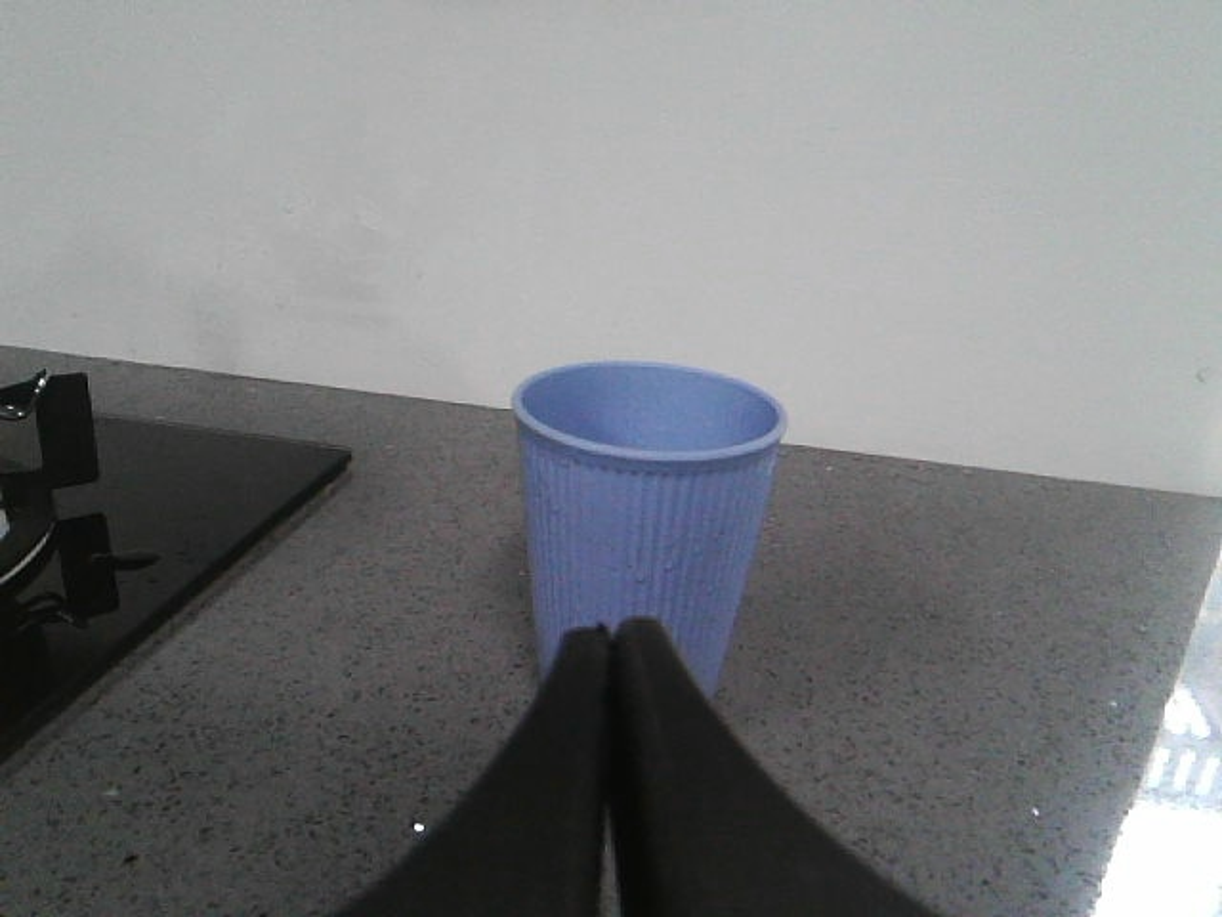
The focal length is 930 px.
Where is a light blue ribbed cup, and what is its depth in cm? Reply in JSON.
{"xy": [646, 457], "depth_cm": 23.9}
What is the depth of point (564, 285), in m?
0.55
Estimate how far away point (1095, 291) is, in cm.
50.2
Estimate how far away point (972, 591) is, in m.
0.41
